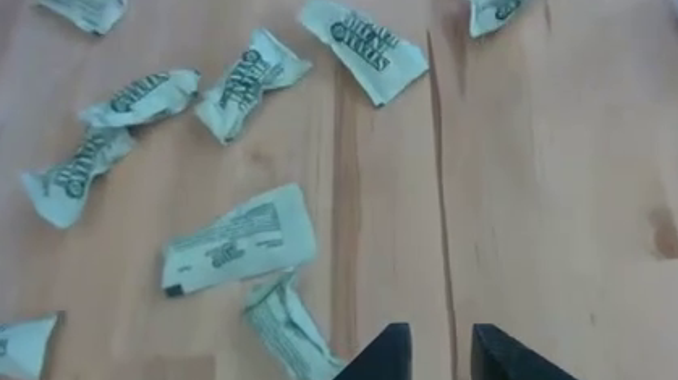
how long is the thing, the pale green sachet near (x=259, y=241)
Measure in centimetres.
I'd say 5.9cm.
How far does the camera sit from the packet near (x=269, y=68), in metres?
Depth: 0.237m.
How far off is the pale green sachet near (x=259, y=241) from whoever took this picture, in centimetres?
I'd estimate 20.8cm.
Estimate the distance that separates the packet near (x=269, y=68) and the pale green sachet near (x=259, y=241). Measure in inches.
It's about 3.3in.
